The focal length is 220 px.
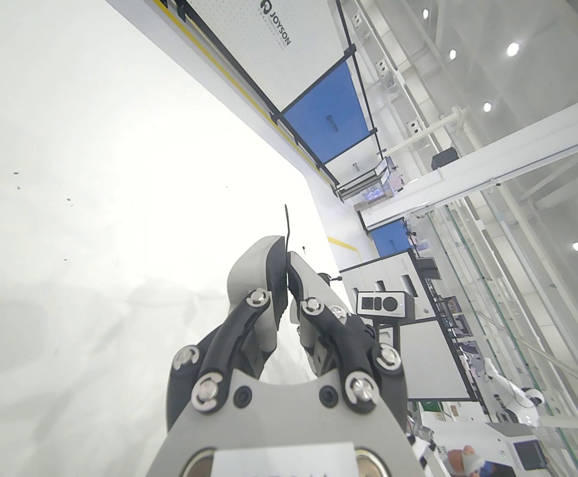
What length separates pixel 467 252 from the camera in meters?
3.811

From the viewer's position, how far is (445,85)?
342.5 cm

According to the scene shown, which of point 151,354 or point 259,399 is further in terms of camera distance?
point 151,354

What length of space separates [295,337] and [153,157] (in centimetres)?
33.6

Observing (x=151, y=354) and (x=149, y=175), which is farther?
(x=149, y=175)

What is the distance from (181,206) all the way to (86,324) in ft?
0.507

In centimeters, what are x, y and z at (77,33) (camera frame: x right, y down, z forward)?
(-22.9, -24.3, 20.8)

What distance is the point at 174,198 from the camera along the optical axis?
0.834ft

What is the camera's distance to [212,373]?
0.065m

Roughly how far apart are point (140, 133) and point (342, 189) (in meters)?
3.986

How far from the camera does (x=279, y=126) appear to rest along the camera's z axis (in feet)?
8.339

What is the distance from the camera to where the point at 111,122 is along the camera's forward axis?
0.215 m

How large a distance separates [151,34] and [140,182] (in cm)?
171.5

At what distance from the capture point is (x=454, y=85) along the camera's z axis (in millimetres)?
3280

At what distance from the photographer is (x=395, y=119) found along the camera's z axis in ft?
12.117

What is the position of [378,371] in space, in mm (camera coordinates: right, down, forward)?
(31, 38, 66)
